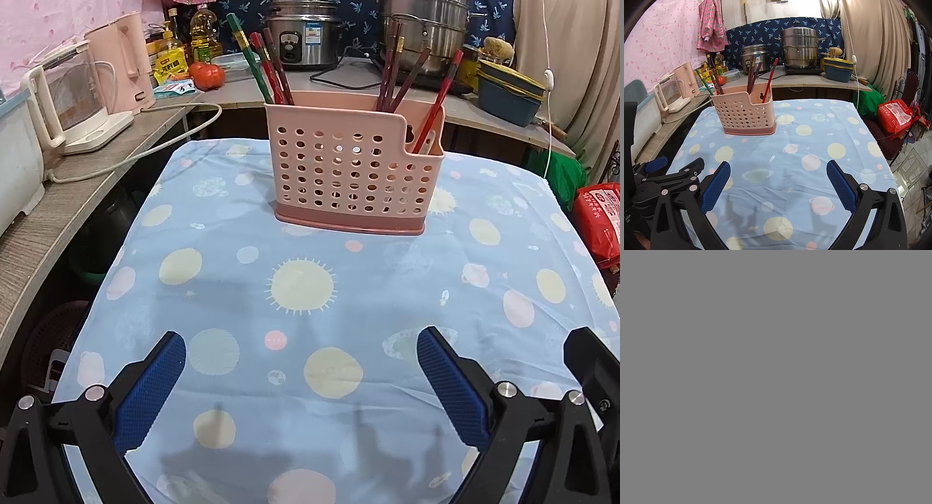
**Question:** In terms of distance to the camera, which is greater: the planet-print cloth at 299,289 or the counter at 355,74?
**Answer:** My answer is the counter.

**Question:** whether the surface at 198,308 is farther from the viewer than the surface at 262,115
**Answer:** No

**Question:** From the camera's point of view, which is nearer: the surface at 69,220 or the surface at 360,40?
**Answer:** The surface at 69,220 is closest.

**Question:** How far away from the viewer does the surface at 258,222 sit?
**Answer:** 35.2cm or so.

**Question:** Check whether the distance from the camera to the surface at 303,69 exceeds 40cm.
**Answer:** Yes

